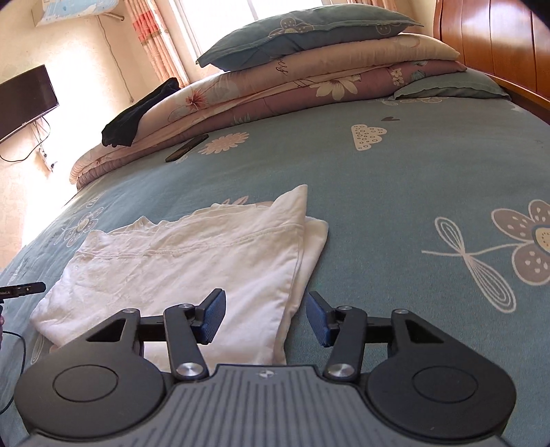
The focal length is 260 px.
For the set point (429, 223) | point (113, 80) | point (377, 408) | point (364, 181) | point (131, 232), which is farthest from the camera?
point (113, 80)

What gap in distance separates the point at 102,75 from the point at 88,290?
8.361 ft

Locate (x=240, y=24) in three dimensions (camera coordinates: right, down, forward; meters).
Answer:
(-0.247, -2.023, 1.813)

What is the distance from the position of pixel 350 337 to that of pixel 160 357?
0.528 feet

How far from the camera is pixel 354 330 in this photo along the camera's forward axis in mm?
76

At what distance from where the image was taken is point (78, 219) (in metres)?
0.669

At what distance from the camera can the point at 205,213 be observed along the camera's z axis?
370 millimetres

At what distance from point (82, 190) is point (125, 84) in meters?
1.656

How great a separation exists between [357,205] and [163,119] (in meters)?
0.868

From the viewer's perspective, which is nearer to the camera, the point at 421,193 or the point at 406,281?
the point at 406,281

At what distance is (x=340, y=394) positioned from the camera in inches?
1.87

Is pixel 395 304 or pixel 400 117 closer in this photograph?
pixel 395 304

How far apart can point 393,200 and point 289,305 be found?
0.175 metres

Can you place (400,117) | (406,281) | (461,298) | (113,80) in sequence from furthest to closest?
1. (113,80)
2. (400,117)
3. (406,281)
4. (461,298)

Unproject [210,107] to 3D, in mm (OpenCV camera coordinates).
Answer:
(-197, -455, 805)

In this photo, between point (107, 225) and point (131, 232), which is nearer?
point (131, 232)

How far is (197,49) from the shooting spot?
2.040 metres

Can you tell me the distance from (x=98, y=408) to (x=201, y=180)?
0.501 m

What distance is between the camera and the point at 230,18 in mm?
1784

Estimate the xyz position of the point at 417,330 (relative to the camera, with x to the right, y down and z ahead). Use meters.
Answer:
(0.053, 0.033, 0.074)

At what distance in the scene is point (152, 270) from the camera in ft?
1.022

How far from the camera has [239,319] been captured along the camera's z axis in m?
0.200

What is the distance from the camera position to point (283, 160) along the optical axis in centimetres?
44.4
